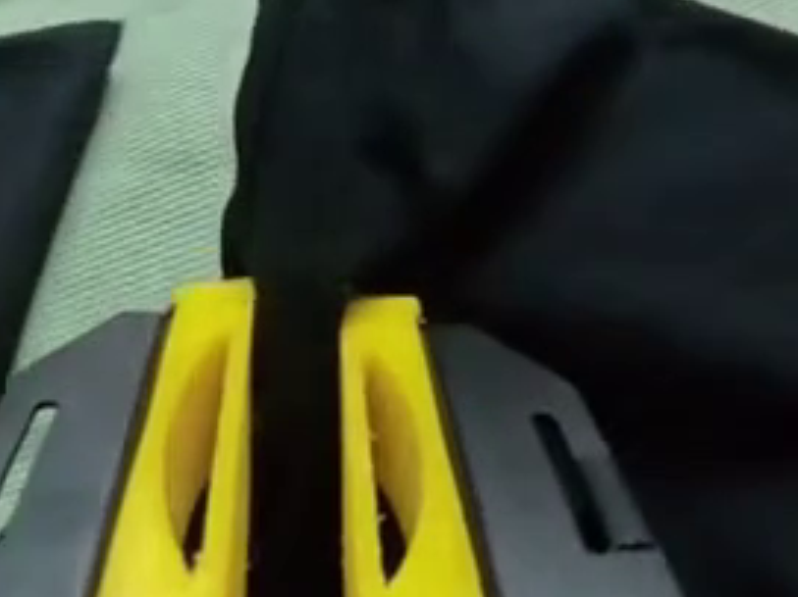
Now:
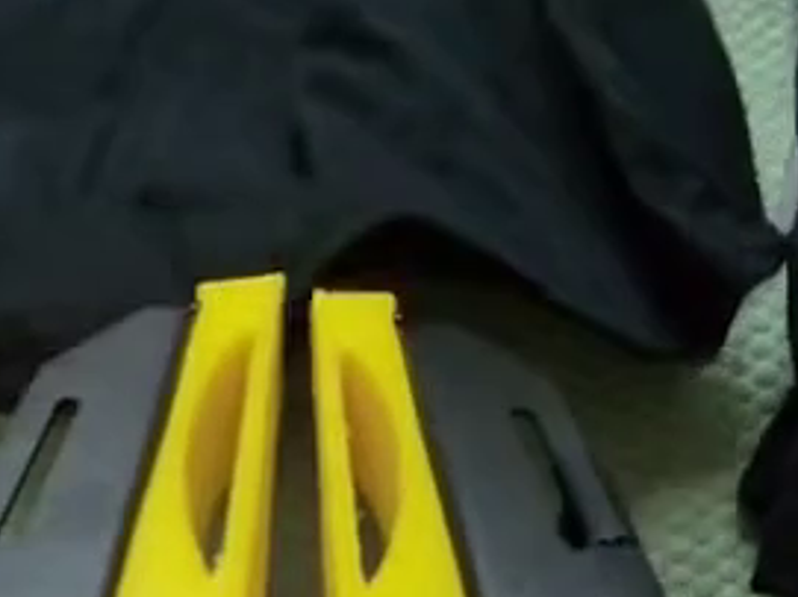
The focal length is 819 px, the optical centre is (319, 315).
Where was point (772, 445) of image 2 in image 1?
out of view
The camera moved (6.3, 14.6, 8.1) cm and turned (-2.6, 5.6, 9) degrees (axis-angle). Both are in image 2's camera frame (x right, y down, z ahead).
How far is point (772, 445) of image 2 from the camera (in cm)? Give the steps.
Match in image 1: out of view, so can't triangulate
Estimated depth ≈ 16.4 cm
